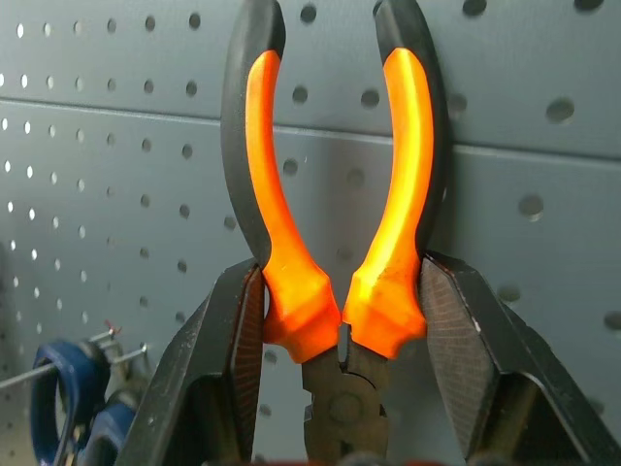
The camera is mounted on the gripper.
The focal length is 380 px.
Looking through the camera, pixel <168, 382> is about 6.3 cm away.
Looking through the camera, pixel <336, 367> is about 8.8 cm away.
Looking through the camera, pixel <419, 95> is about 9.0 cm away.
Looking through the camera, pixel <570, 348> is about 10.4 cm away.
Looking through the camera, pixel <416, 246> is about 9.0 cm away.
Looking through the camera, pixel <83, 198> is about 19.1 cm away.
